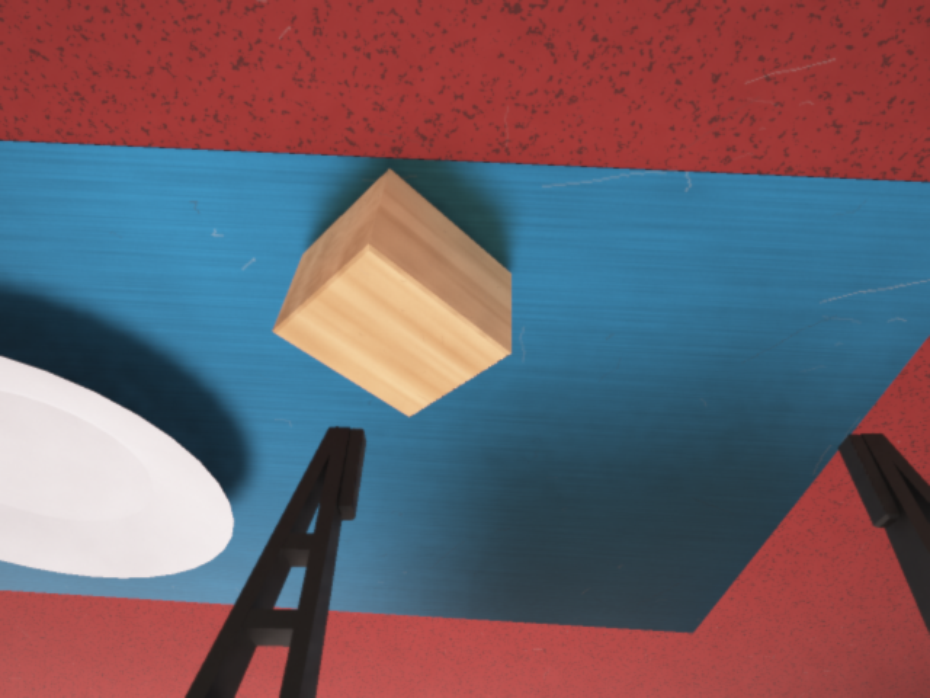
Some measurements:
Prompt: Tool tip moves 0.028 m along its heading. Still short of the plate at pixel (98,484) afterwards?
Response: Yes

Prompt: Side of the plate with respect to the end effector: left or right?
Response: Left

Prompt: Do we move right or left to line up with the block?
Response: Left

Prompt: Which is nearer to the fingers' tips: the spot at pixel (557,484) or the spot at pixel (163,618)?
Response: The spot at pixel (557,484)

